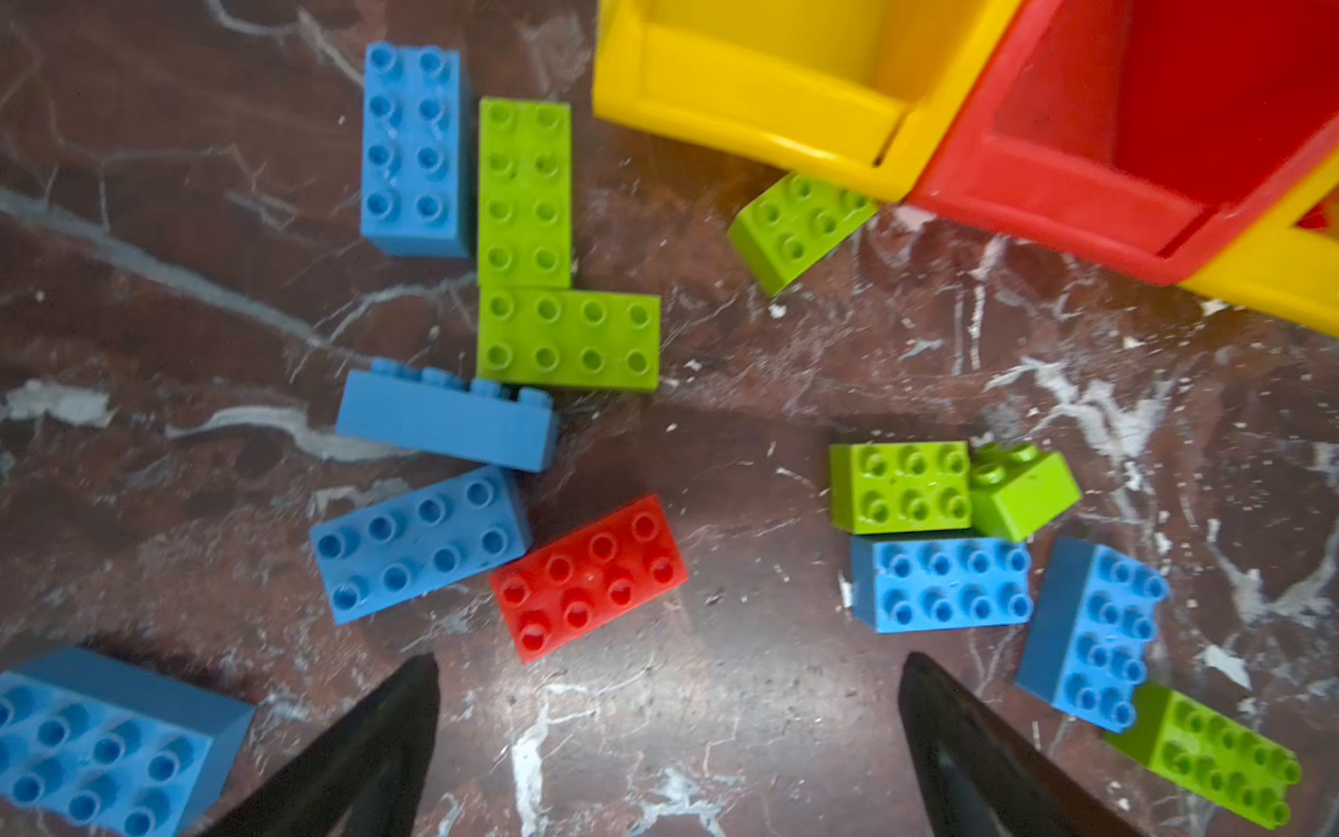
Someone named the side of the lime green lego located at (806, 213) that the red lego located at (579, 582) is on and got it right. Which side did they name, left or right?
left
If this image had been mistakenly mirrored left-to-right, on which side of the lime green lego located at (806, 213) would the red lego located at (579, 582) appear, left or right?
right
Cutting the print down the middle and keeping only the left piece, would you still have most of the red container located at (1146, 117)?
no
To crop the red lego located at (579, 582) out of the photo while keeping the lime green lego located at (806, 213), which edge should you trim from: top or bottom?
bottom
